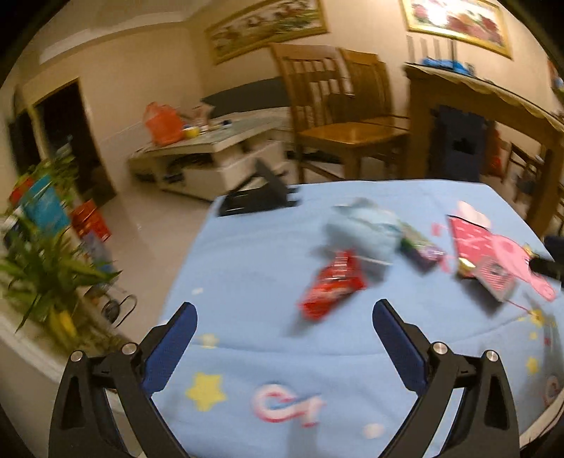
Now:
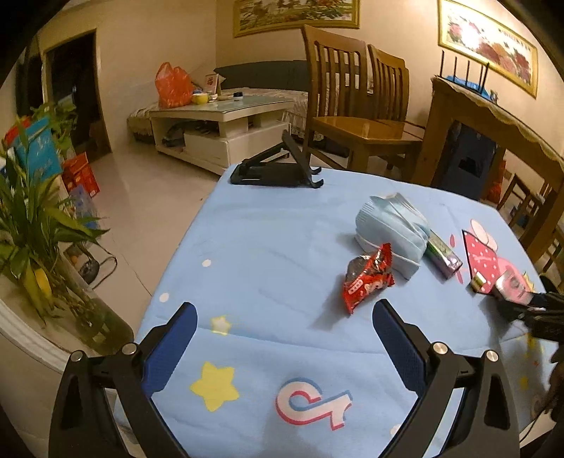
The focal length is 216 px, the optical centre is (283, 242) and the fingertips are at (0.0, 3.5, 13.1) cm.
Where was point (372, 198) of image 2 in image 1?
[337, 208]
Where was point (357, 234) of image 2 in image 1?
[327, 244]
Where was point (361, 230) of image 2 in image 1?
[329, 240]
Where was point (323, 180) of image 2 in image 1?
[298, 198]
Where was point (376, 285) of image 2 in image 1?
[342, 291]
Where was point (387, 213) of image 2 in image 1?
[351, 219]
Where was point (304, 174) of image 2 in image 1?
[279, 196]
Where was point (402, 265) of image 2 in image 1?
[372, 266]
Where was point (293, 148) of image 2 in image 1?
[264, 173]
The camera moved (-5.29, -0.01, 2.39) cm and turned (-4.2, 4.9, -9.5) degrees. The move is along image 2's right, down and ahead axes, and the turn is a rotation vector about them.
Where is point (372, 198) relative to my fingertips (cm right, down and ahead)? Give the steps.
Same point in image 1: (337, 208)
Lens distortion: too large to triangulate
Depth by eye ≈ 23.0 cm
Right of the camera ≈ 10.3 cm
Down from the camera ≈ -5.1 cm
Offset = (right, down, depth) - fingertips = (10.3, -5.1, 23.0) - (0.0, 3.5, 13.1) = (10.3, -8.6, 9.9) cm
Between the fingers? no
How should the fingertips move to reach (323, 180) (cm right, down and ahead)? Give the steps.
Same point in image 1: (298, 198)
Lens distortion: small
Corrected for the turn = (298, 198) rotated by (4.2, -4.9, 9.5) degrees = (288, 183)
Shift in x = 288 - 323 = -35 px
Pixels from centre = 288 - 283 = 5 px
Depth = (focal length · move right - pixels from centre · move ahead) / shift = (216 · (-5.29) - 5 · 2.39) / (-35) = (-1142.64 - 11.95) / (-35) = -1154.59 / (-35) = 33.0 cm
Right of the camera ≈ 6.4 cm
Down from the camera ≈ -9.9 cm
Offset = (right, down, depth) - fingertips = (6.4, -9.9, 33.0) - (0.0, 3.5, 13.1) = (6.4, -13.4, 19.9) cm
Between the fingers? no
